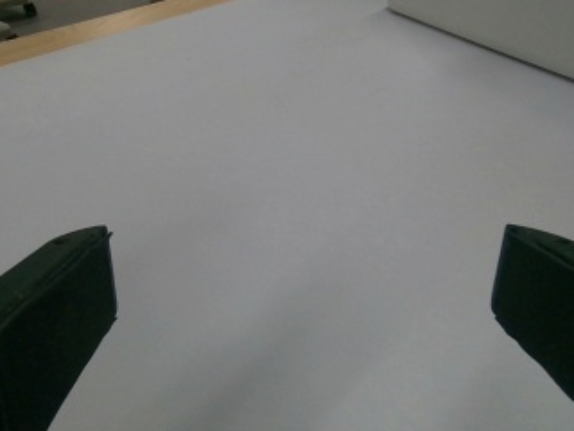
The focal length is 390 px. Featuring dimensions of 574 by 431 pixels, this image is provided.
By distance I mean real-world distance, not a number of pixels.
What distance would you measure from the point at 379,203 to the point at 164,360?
0.14 meters

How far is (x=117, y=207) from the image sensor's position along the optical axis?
21.3 centimetres

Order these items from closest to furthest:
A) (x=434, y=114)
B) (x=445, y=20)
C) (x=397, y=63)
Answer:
(x=434, y=114) → (x=397, y=63) → (x=445, y=20)

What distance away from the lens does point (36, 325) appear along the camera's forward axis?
0.06 m

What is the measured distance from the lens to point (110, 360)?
0.16 m

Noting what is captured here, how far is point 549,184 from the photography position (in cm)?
25.8

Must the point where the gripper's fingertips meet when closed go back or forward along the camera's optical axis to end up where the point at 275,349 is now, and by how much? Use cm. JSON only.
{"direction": "forward", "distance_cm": 5.4}

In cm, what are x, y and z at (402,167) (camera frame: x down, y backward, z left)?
(-3.1, -25.7, -7.4)

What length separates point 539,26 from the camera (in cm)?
34.4

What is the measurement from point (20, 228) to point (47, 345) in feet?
0.55

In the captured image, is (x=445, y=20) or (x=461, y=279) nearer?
(x=461, y=279)

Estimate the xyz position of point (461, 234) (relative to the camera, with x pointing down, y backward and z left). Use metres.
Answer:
(0.010, -0.222, -0.097)

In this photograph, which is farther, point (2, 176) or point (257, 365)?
point (2, 176)

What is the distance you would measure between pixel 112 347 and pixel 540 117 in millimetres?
335

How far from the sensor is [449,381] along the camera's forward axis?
0.542ft

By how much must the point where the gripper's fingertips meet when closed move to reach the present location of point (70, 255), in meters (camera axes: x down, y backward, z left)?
(0.000, 0.040, 0.045)

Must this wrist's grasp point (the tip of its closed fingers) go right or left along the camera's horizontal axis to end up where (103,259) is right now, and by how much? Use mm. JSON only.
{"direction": "left", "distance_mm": 43}

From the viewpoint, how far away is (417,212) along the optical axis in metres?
0.23

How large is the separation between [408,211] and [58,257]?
0.642 feet

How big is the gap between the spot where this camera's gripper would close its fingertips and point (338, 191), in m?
0.13

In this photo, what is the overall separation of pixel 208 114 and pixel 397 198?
0.14 meters

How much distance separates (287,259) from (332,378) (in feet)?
0.20

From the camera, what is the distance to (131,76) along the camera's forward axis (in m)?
0.31

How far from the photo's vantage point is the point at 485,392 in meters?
0.16

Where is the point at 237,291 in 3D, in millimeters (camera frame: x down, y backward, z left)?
(36, -185, 24)

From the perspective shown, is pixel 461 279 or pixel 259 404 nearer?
pixel 259 404

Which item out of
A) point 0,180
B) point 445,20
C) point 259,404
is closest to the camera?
point 259,404
